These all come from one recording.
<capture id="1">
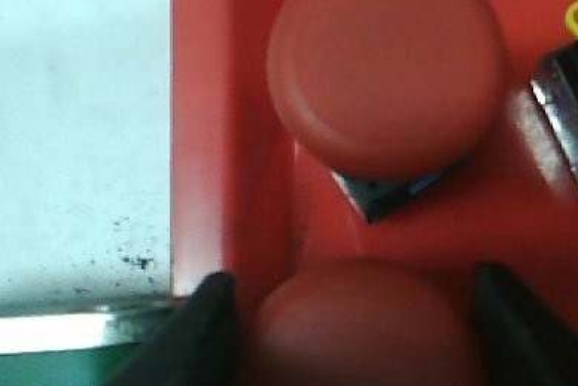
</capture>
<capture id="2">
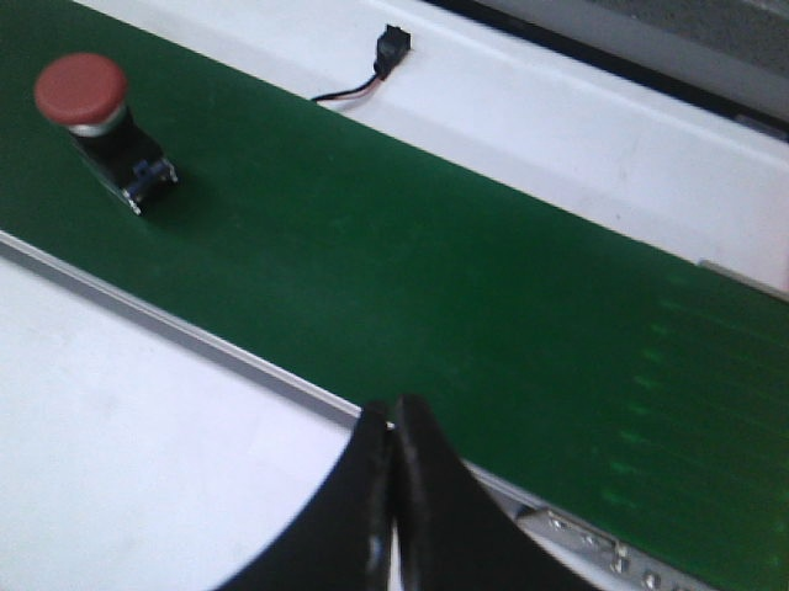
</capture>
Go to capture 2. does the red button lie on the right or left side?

Left

